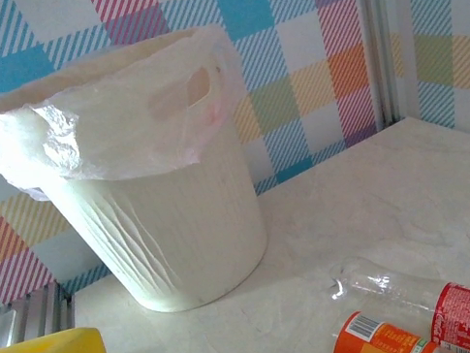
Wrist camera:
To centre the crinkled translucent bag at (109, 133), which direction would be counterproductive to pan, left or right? right
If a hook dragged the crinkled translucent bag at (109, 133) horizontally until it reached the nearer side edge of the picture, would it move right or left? left
